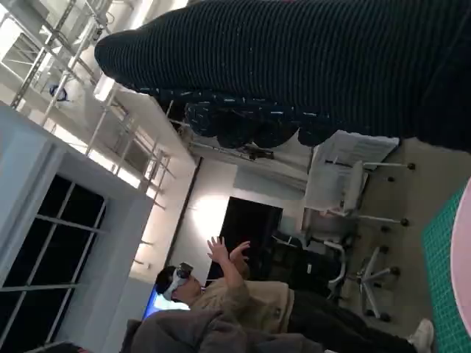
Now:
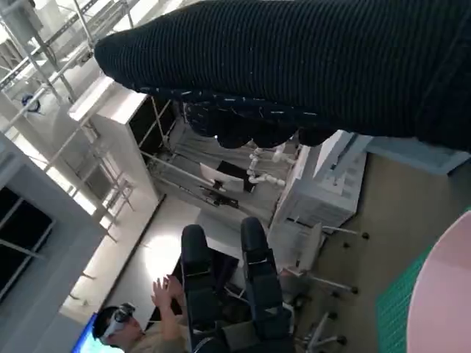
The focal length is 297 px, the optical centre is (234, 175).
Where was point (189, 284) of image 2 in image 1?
moved
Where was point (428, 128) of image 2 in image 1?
on the gripper
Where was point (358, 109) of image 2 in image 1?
on the gripper
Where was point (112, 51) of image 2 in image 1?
on the gripper
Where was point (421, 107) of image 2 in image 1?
on the gripper
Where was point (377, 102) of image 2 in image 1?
on the gripper
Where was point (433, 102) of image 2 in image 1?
on the gripper
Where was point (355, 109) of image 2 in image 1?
on the gripper
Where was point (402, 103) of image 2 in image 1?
on the gripper
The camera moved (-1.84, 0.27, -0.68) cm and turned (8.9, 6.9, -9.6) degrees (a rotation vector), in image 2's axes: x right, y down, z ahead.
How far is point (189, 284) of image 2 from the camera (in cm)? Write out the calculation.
Same point in image 1: it moved, so can't triangulate
Depth ≈ 13.6 cm
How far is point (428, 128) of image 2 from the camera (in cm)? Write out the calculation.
Same point in image 1: it moves with the camera, so can't triangulate
Depth ≈ 6.5 cm
